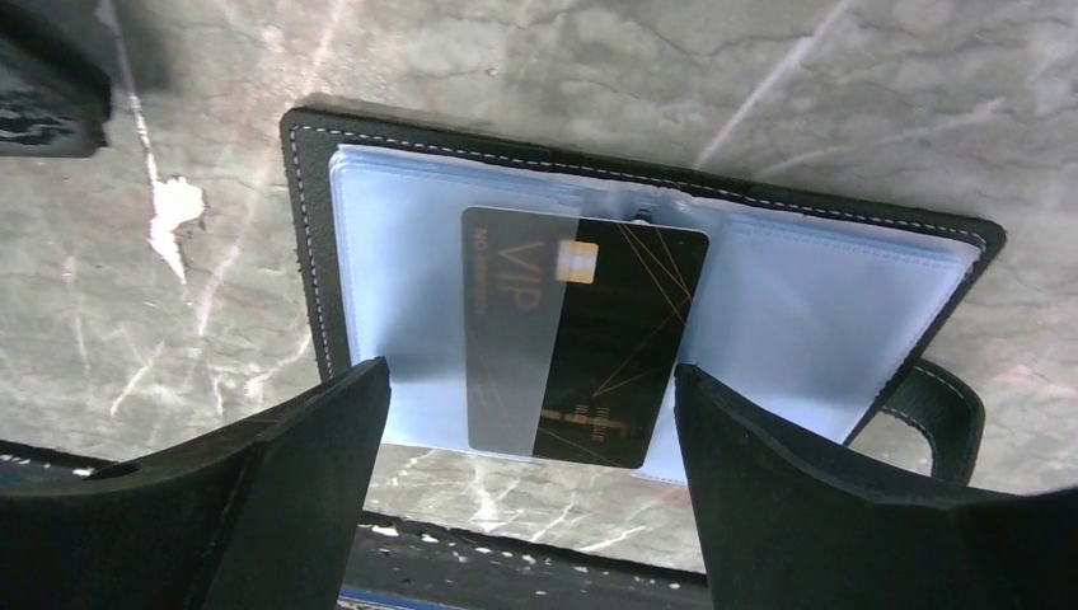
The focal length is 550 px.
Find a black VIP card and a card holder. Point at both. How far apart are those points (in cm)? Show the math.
Black VIP card: pixel (577, 282), depth ≈ 13.2 cm
Card holder: pixel (837, 276), depth ≈ 12.7 cm
Difference across the image ≈ 6.0 cm
Depth difference = 13.2 − 12.7 = 0.5 cm
Total distance = √(difference across the image² + depth difference²) = √(6.0² + 0.5²) = 6.0 cm
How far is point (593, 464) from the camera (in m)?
0.173
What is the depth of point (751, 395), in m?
0.148
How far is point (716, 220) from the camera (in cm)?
12.2
